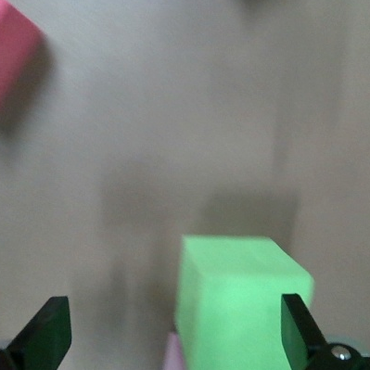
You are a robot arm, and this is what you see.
- Tell me how far the end effector's fingertips are from the green block at 240,301. (Unit: inches) Reply in plain English.
- 1.2 inches, roughly.
